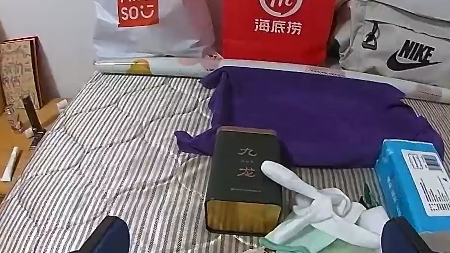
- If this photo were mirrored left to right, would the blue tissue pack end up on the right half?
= no
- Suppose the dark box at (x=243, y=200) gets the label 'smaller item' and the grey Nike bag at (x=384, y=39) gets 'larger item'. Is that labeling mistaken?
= no
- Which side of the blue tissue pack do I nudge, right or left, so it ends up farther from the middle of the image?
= left
